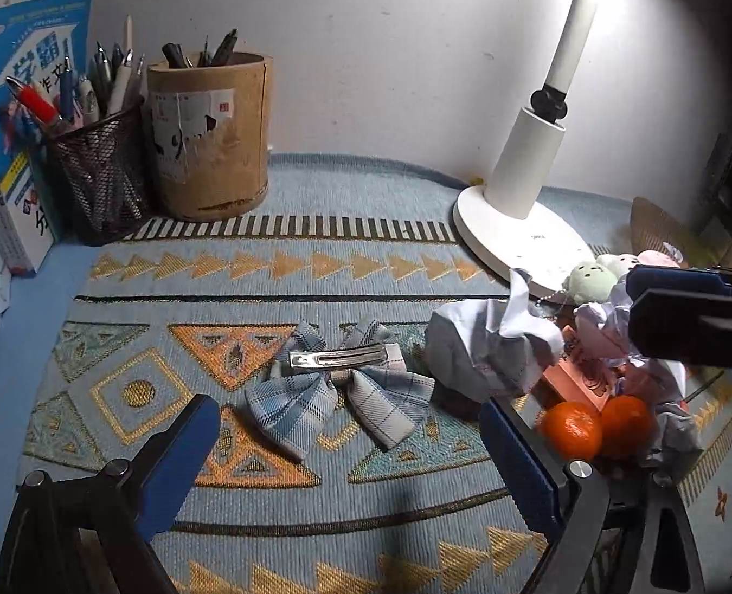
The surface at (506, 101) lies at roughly 11.2 inches from the camera.
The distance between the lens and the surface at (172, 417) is 5.2 inches.
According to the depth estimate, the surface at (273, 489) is 4.8 inches from the camera.
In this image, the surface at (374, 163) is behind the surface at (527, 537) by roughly 8.0 inches.
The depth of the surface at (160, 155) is 7.5 inches.
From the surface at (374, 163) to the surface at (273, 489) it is 11.8 inches.
